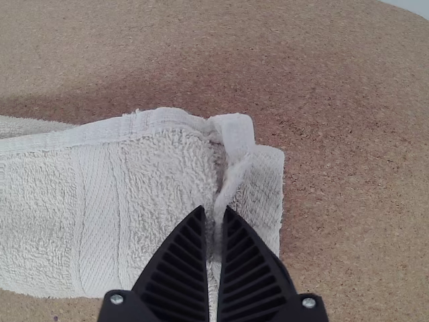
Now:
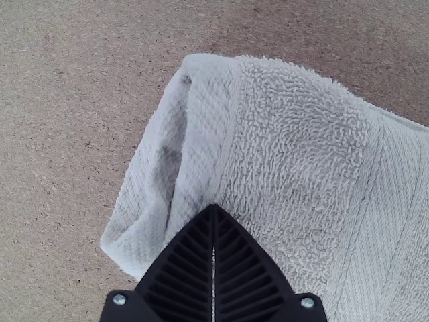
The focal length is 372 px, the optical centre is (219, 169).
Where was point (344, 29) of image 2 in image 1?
[120, 11]
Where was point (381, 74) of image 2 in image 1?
[145, 31]
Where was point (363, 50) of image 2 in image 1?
[133, 20]
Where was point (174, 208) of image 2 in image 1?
out of view
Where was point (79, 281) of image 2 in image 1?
out of view
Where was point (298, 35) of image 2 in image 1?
[86, 25]
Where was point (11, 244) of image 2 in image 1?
out of view
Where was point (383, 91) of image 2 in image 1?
[145, 42]
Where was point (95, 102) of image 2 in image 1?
out of view
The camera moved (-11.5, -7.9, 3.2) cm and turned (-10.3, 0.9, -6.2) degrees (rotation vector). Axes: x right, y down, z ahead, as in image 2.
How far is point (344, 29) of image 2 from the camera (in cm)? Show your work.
Match in image 1: (120, 11)
Lens distortion: too large to triangulate
Estimated depth: about 15.9 cm
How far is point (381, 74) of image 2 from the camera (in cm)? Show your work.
Match in image 1: (145, 31)
Lens distortion: too large to triangulate
Estimated depth: about 15.7 cm
